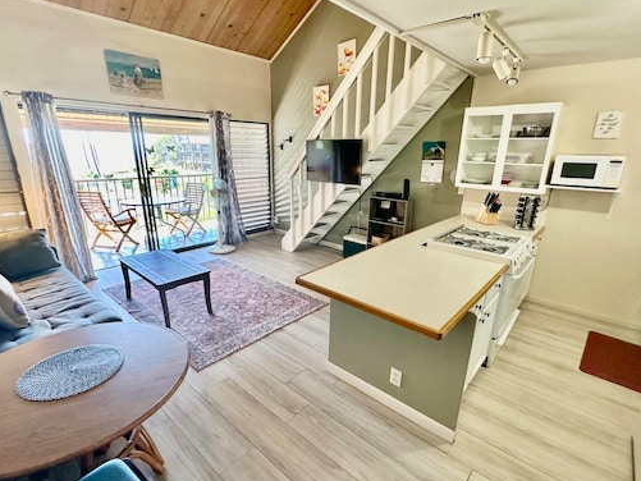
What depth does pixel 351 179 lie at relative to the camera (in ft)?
12.9

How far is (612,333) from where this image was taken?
108 inches

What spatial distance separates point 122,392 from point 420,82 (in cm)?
335

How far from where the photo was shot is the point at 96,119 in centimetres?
442

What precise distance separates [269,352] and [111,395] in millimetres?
1388

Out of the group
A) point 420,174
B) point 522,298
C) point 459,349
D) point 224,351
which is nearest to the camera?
point 459,349

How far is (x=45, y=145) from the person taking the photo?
3392 mm

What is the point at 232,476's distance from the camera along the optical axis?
4.99 ft

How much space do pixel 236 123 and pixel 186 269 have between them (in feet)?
10.2

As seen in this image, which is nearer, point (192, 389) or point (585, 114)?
point (192, 389)

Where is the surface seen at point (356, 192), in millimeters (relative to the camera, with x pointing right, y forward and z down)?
(491, 4310, -638)

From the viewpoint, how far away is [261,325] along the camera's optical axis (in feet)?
9.35

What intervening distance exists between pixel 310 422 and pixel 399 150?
337 cm

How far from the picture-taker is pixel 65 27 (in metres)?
3.51

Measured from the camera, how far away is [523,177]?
3.05 m

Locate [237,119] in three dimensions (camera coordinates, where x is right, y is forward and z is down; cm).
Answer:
(-132, 517, -192)

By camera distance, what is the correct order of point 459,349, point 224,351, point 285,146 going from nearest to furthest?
point 459,349, point 224,351, point 285,146

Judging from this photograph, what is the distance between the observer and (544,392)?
207cm

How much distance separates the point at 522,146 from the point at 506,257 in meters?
1.59

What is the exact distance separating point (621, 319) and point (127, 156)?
5.96m

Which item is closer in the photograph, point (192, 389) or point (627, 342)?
point (192, 389)

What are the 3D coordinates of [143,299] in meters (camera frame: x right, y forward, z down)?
(-1.84, 3.33, 0.63)

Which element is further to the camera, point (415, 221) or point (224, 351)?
point (415, 221)
